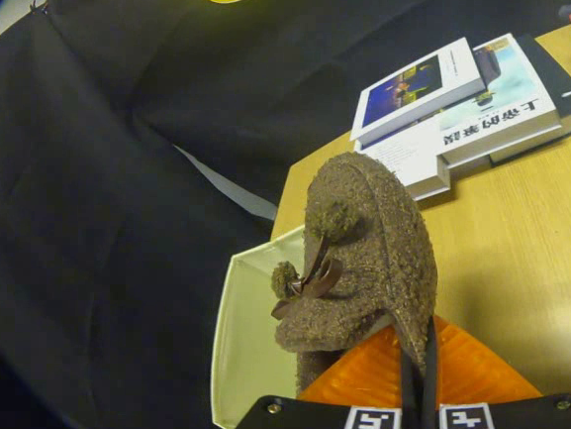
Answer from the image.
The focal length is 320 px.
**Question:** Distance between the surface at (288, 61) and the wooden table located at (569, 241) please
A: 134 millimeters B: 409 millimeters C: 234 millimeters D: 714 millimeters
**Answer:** D

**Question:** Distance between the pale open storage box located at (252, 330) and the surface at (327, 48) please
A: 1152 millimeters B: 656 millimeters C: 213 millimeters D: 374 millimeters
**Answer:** B

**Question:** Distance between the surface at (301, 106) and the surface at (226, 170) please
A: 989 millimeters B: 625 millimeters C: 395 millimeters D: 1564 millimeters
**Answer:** C

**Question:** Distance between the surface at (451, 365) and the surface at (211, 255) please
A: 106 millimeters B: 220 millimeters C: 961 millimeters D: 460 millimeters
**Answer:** C

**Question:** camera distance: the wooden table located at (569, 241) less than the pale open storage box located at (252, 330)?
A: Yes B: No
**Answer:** A

